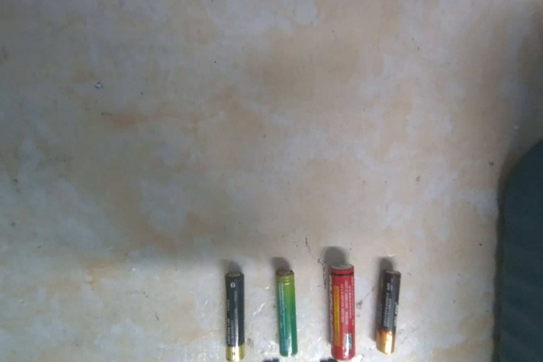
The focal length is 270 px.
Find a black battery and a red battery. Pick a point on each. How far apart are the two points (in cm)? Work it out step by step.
Black battery: pixel (234, 315), depth ≈ 13.9 cm
Red battery: pixel (342, 311), depth ≈ 14.2 cm
Offset across the image ≈ 5.6 cm
Depth offset = 14.2 − 13.9 = 0.3 cm
Total distance = √(offset across the image² + depth offset²) = √(5.6² + 0.3²) = 5.6 cm
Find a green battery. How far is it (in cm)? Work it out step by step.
Position in the image: (287, 313)
Edges: (284, 268), (288, 356)
Size in pixels = √((288 − 284)² + (356 − 268)²) = 88 px
Physical size ≈ 4.4 cm
Distance from the camera = focal length × physical size / size in pixels = 270 × 4.4 / 88 = 13.5 cm
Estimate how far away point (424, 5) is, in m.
0.143
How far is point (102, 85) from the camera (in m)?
0.131
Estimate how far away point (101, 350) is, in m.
0.143
